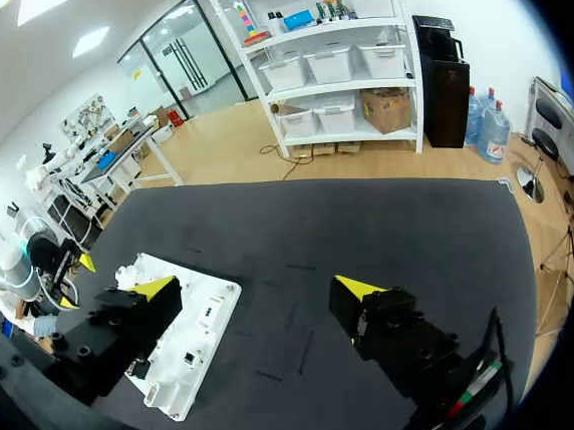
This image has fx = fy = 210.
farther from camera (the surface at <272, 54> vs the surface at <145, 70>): the surface at <145, 70>
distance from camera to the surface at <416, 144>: 1.269m
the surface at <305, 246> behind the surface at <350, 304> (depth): 0.231m
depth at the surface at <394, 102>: 1.136m
